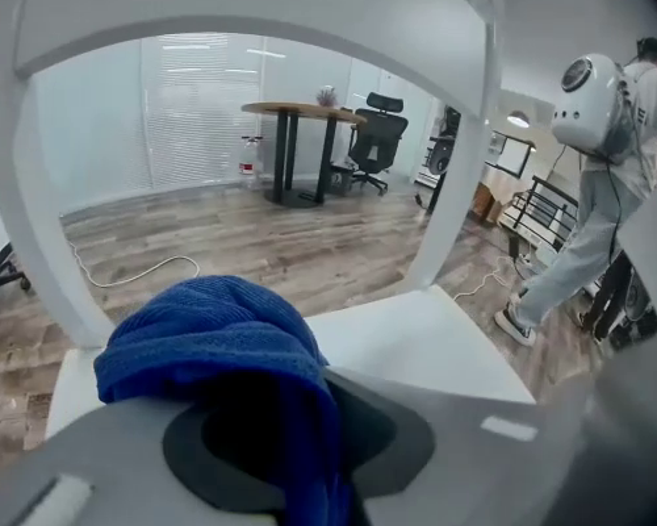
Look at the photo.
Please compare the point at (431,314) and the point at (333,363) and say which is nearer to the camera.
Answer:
point at (333,363)
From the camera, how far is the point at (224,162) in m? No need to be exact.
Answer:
1.7
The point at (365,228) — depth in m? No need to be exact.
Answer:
1.5
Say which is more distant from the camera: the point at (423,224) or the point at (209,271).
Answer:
point at (423,224)
